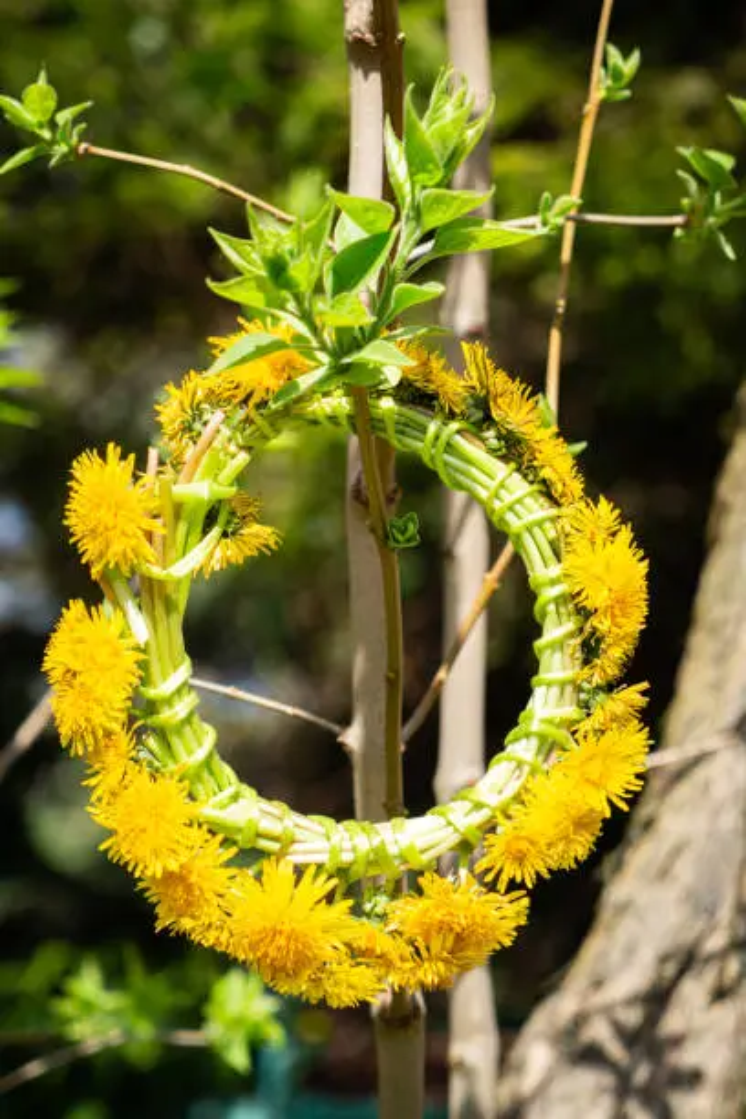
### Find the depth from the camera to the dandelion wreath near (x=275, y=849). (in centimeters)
approximately 62.0 centimeters

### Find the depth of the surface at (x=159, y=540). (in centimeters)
approximately 62.1 centimeters

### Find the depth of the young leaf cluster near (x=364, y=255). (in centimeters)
approximately 55.2 centimeters

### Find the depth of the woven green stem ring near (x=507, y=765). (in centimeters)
approximately 63.0 centimeters

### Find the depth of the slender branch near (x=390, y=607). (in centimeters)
approximately 66.0 centimeters

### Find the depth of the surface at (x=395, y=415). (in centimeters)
approximately 64.7 centimeters

